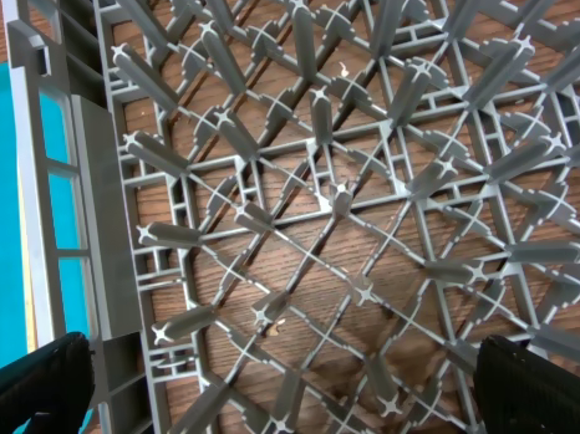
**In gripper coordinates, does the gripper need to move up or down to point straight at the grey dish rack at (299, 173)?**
down

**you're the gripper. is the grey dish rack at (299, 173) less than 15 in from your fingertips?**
yes

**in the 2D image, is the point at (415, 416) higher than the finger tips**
no

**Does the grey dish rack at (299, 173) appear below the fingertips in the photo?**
no

